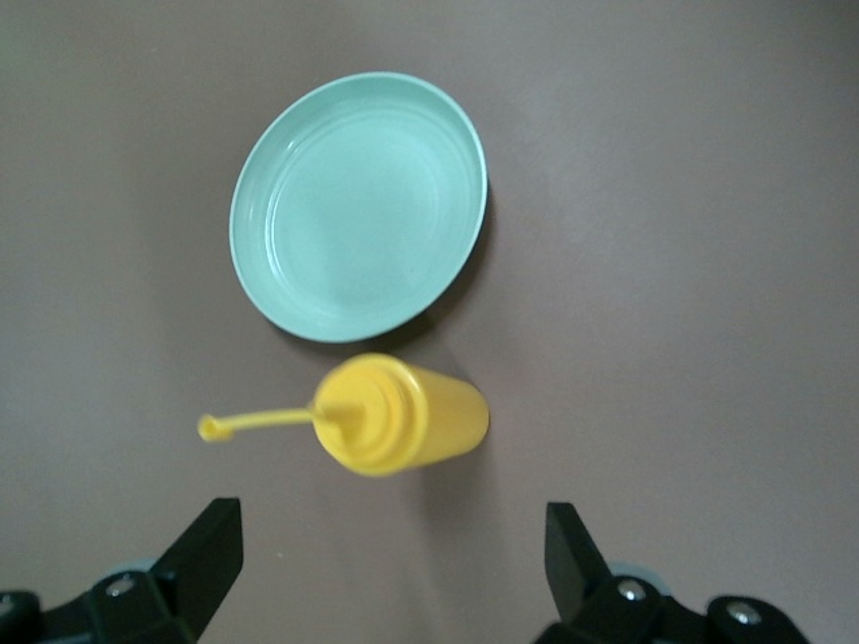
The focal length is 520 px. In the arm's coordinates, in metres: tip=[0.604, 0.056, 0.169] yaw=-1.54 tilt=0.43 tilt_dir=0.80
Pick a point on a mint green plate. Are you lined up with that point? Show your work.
Mint green plate: pixel (357, 201)
Where the gripper would land: (497, 468)
Offset right in the picture: about -0.097 m
Offset up in the picture: about 0.191 m
Picture right, in the arm's axes = (cos(yaw), sin(yaw)) = (cos(-1.54), sin(-1.54)) = (0.031, -1.000)
Picture up, in the arm's axes = (-sin(yaw), cos(yaw)) = (1.000, 0.031)
Move = offset right * picture right + offset up * picture up = -0.097 * (0.031, -1.000) + 0.191 * (1.000, 0.031) = (0.188, 0.103) m
Target = tip + move = (0.604, 0.056) + (0.188, 0.103) = (0.792, 0.159) m
Length of the move = sqrt(0.188^2 + 0.103^2) = 0.214 m
Lined up (within 0.02 m)? 0.214 >= 0.02, so no
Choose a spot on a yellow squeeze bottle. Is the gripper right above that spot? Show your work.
Yellow squeeze bottle: pixel (403, 416)
Where the gripper would land: (497, 468)
Offset right in the picture: about -0.008 m
Offset up in the picture: about 0.031 m
Picture right, in the arm's axes = (cos(yaw), sin(yaw)) = (cos(-1.54), sin(-1.54)) = (0.031, -1.000)
Picture up, in the arm's axes = (-sin(yaw), cos(yaw)) = (1.000, 0.031)
Move = offset right * picture right + offset up * picture up = -0.008 * (0.031, -1.000) + 0.031 * (1.000, 0.031) = (0.031, 0.009) m
Target = tip + move = (0.604, 0.056) + (0.031, 0.009) = (0.635, 0.065) m
Length of the move = sqrt(0.031^2 + 0.009^2) = 0.032 m
Lined up (within 0.02 m)? 0.032 >= 0.02, so no
